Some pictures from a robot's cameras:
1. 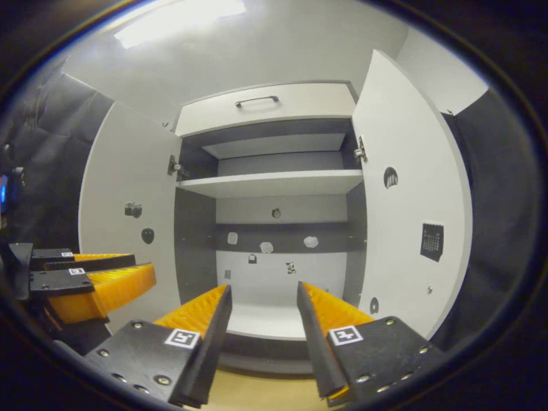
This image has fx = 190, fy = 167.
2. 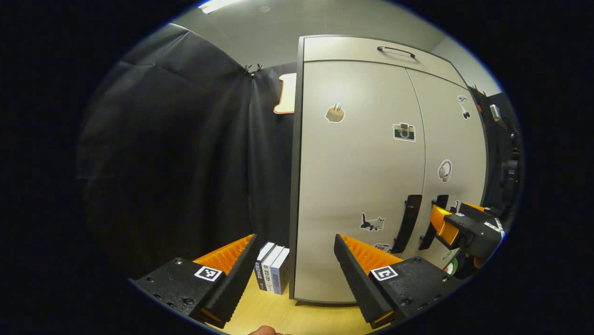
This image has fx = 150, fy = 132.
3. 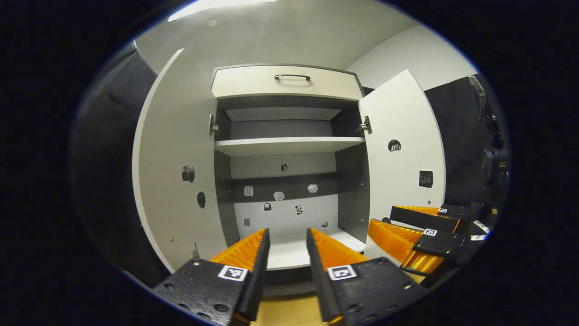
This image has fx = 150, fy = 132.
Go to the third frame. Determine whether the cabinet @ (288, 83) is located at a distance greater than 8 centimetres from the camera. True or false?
True.

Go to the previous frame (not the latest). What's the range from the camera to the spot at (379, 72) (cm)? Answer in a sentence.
Its depth is about 24.1 centimetres.

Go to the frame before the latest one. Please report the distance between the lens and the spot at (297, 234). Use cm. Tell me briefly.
30.0 centimetres from the camera.

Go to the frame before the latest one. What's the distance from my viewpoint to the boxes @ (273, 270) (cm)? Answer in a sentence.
The depth is 42.0 centimetres.

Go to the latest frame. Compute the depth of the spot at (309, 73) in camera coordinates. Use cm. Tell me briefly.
21.0 centimetres or so.

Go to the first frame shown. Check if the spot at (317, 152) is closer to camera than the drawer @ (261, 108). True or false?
False.

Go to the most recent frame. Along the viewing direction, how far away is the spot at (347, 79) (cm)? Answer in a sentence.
It's roughly 22.6 centimetres from the lens.

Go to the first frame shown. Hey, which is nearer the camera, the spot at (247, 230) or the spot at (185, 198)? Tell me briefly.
Should be the spot at (185, 198).

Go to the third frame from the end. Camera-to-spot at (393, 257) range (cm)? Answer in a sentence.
It's roughly 25.3 centimetres from the lens.

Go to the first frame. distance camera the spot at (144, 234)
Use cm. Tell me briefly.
Somewhere near 35.5 centimetres.

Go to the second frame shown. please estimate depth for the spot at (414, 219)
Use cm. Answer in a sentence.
It's about 19.6 centimetres away.

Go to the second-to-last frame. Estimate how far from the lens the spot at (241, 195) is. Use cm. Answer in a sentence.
I'd say 78.4 centimetres.

